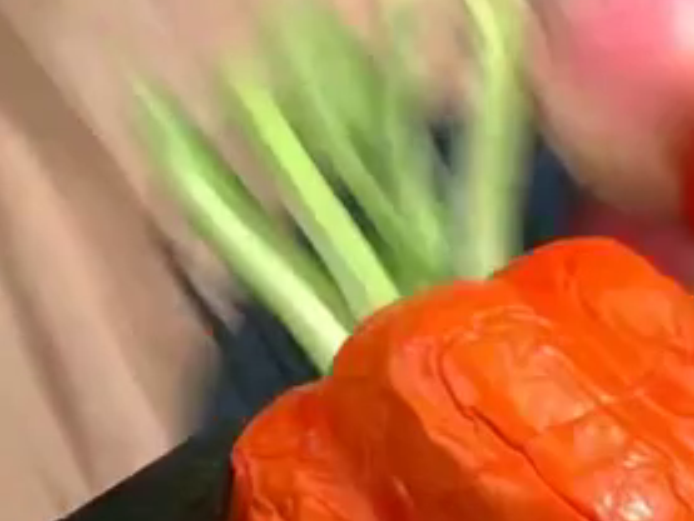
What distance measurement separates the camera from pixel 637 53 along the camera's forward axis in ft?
0.818

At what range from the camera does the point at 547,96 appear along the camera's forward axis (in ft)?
0.874

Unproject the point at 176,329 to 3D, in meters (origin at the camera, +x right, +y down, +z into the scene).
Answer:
(-0.083, 0.035, 0.414)

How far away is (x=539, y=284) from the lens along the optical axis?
90 millimetres

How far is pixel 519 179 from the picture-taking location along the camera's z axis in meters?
0.276

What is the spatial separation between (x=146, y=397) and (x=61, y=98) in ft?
0.662

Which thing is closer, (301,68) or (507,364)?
(507,364)

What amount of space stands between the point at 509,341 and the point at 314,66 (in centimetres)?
22.4

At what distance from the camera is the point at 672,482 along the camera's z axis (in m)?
0.071

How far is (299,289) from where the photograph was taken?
0.259 meters

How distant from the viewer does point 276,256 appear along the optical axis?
0.265 meters

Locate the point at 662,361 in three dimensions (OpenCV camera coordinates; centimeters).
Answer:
(3.3, 1.1, 8.1)

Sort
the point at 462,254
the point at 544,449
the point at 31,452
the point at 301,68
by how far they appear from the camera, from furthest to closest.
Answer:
the point at 31,452
the point at 301,68
the point at 462,254
the point at 544,449

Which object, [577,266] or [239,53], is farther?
[239,53]

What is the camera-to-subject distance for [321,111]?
285mm

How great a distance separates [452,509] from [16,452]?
0.380 meters

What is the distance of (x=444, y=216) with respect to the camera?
0.269 m

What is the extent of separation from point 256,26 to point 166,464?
17.01 inches

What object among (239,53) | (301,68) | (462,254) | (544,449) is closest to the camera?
(544,449)

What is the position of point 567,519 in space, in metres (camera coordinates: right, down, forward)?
(0.020, 0.023, 0.069)

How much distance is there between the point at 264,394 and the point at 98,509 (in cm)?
30.7

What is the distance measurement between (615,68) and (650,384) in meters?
0.195
